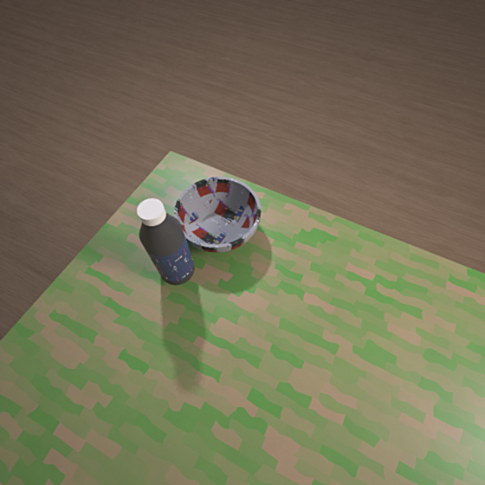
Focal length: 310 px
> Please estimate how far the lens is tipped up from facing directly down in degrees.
Around 30 deg
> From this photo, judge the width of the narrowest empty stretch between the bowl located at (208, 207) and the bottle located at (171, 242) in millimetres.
Around 4 mm
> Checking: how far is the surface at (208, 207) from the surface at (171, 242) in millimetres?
Around 168 mm
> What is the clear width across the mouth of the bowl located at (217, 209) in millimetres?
Around 125 mm
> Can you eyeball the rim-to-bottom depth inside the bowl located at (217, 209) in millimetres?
Around 50 mm
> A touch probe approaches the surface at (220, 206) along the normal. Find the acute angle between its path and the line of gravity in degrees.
Around 38 deg
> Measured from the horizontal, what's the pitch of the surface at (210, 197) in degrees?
Around 54 deg
